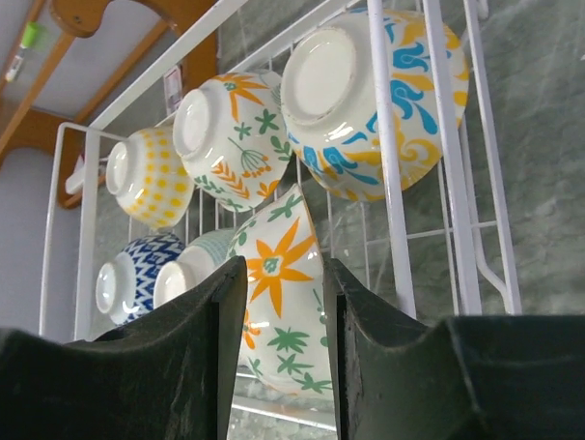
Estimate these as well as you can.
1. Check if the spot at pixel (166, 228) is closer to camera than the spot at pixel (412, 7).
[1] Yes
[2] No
[2] No
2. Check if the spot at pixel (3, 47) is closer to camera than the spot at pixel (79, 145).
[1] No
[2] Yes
[2] Yes
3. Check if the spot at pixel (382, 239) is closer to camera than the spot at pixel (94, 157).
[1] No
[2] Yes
[2] Yes
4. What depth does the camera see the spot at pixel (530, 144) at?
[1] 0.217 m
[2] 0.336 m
[1] 0.217 m
